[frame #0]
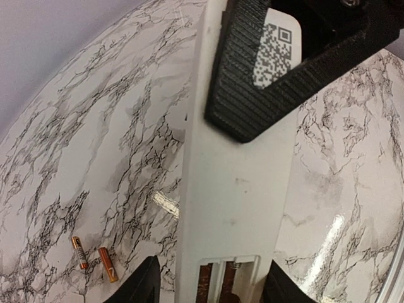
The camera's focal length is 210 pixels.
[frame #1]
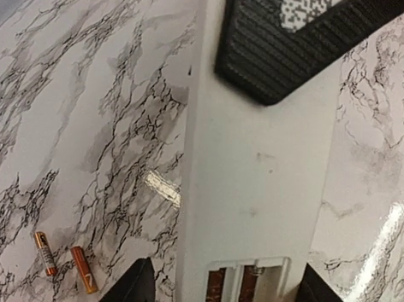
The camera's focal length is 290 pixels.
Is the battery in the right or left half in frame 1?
left
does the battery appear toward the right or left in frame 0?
left
